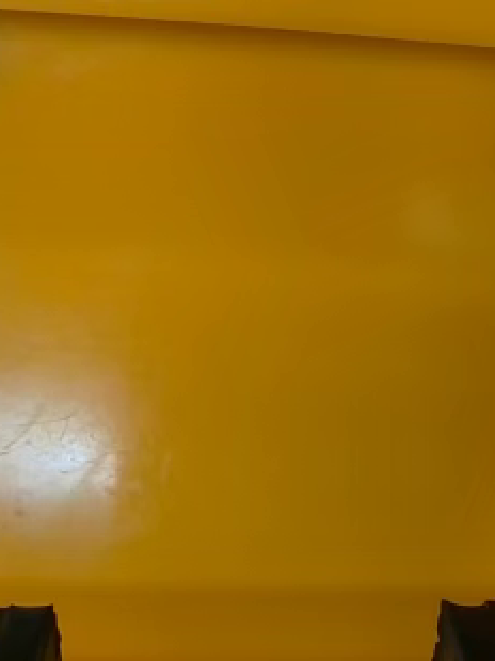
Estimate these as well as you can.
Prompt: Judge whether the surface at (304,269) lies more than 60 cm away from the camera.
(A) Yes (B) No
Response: (B)

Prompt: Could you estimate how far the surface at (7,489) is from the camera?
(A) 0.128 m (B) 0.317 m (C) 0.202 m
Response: (B)

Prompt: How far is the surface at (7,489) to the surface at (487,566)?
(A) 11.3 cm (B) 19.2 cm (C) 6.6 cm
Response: (B)

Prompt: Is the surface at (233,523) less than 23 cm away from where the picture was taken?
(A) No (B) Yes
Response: (A)

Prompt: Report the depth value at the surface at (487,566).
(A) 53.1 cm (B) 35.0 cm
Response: (B)

